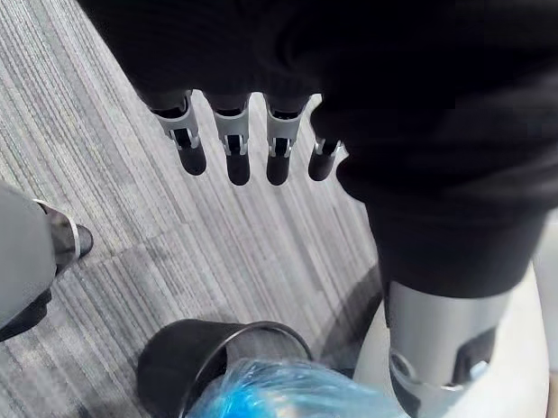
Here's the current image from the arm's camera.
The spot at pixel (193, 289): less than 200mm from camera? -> no
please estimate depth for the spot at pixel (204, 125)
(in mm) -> 577mm
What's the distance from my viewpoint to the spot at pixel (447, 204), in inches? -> 2.1in
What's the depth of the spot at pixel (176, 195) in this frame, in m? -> 0.519m
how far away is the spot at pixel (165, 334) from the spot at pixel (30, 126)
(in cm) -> 36.8cm
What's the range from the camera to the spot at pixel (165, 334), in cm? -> 44.6cm
